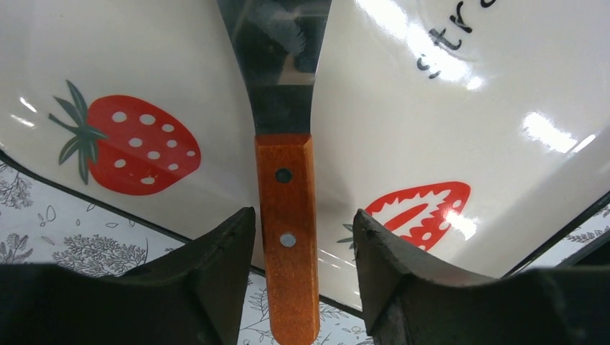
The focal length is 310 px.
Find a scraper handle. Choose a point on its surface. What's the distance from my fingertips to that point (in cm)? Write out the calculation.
Where the fingertips would meet: at (301, 214), depth: about 14.9 cm
Scraper handle: at (285, 150), depth: about 11.6 cm
Forward = object depth - fingertip depth = 11.6 - 14.9 = -3.3 cm
Right of the fingertips: about -0.6 cm
Down from the fingertips: about -2.8 cm
Straight-line distance = sqrt(forward^2 + right^2 + down^2) = sqrt((-3.3)^2 + (-0.6)^2 + (-2.8)^2) = 4.4 cm
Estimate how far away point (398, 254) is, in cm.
8.8
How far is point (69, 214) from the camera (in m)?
0.165
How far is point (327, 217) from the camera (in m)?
0.160
